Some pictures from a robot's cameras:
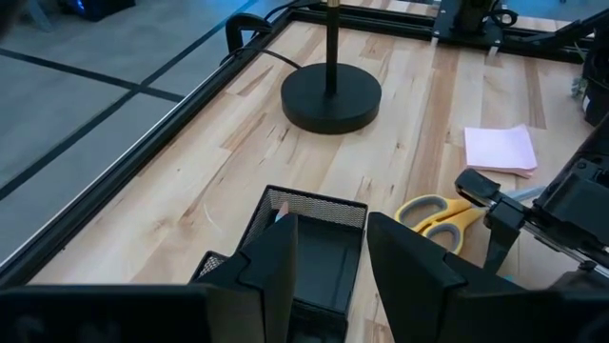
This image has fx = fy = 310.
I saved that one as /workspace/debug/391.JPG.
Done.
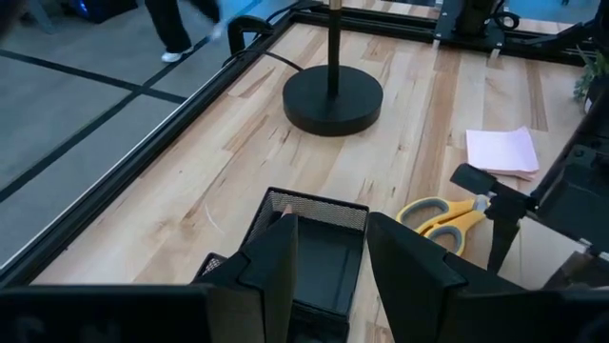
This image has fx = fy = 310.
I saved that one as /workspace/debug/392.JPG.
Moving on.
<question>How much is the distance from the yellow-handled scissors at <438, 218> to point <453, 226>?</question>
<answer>It comes to 17 millimeters.</answer>
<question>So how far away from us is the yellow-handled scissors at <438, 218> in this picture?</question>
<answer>335 millimeters from the camera.</answer>
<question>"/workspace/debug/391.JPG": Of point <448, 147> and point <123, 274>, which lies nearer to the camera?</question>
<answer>Going with point <123, 274>.</answer>
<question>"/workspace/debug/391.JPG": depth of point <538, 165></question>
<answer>391 millimeters or so.</answer>
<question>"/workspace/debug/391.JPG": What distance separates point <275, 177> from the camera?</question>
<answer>About 386 millimeters.</answer>
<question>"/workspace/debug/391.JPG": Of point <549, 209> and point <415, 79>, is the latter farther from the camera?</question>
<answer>yes</answer>
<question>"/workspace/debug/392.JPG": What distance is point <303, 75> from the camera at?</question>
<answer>It's about 496 millimeters away.</answer>
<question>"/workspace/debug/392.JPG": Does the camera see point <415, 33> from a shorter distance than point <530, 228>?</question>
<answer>no</answer>
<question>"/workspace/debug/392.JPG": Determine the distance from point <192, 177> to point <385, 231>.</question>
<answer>It's about 345 millimeters.</answer>
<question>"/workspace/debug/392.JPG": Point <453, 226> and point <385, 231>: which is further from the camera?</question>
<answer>Point <453, 226> is further.</answer>
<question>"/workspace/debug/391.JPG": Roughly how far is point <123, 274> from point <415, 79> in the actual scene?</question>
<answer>It comes to 504 millimeters.</answer>
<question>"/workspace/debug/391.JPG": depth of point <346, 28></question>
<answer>658 millimeters, roughly.</answer>
